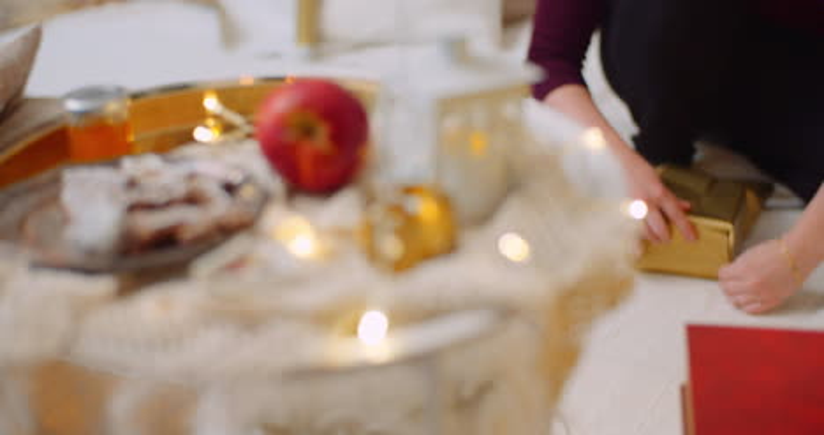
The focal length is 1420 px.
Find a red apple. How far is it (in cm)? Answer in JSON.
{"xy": [314, 134], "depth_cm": 108.8}
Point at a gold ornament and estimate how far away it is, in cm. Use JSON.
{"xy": [409, 228], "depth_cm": 103.8}
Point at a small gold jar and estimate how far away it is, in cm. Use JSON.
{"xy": [97, 124], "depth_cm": 121.6}
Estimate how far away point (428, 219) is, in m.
1.04
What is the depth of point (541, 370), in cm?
104.6
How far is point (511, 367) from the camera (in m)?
1.03
